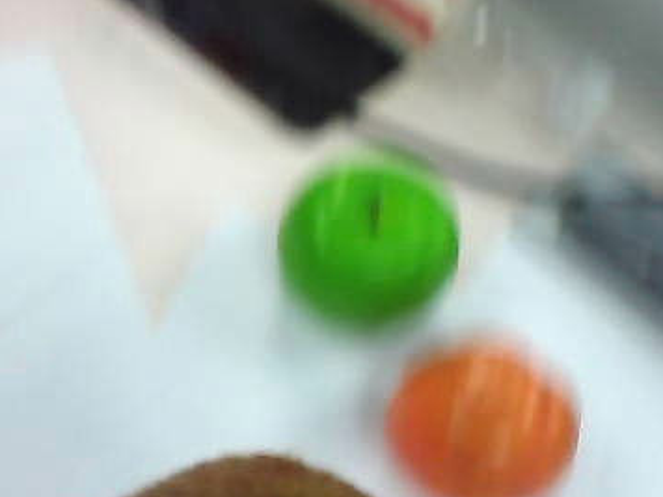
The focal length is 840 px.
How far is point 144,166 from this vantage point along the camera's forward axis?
439 millimetres

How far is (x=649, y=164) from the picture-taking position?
49.4cm

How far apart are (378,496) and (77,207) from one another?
200mm

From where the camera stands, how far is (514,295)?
1.421 feet

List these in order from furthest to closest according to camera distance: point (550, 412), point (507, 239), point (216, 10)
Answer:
1. point (216, 10)
2. point (507, 239)
3. point (550, 412)

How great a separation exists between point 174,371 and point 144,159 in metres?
0.121

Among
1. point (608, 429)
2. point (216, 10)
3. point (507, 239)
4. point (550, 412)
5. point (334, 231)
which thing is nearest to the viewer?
point (550, 412)

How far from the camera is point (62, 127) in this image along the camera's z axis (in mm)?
444

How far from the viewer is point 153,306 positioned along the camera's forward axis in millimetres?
396

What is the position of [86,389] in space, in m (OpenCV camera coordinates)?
(-0.106, 0.061, 0.368)

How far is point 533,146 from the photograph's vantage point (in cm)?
49.4

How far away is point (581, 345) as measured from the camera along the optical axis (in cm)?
42.2

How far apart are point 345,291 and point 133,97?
18.6 centimetres

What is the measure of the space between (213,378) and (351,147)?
6.23 inches

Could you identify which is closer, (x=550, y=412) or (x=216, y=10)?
(x=550, y=412)

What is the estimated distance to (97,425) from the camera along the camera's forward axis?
36.0cm

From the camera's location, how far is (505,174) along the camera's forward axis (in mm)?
479

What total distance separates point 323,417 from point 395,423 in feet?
0.213

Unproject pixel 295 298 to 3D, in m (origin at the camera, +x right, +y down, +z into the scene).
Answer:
(-0.018, 0.024, 0.410)

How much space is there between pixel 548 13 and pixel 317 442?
283 millimetres

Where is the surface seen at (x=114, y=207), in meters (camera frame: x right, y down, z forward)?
(-0.106, -0.020, 0.422)

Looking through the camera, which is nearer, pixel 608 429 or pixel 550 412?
pixel 550 412

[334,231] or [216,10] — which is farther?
[216,10]
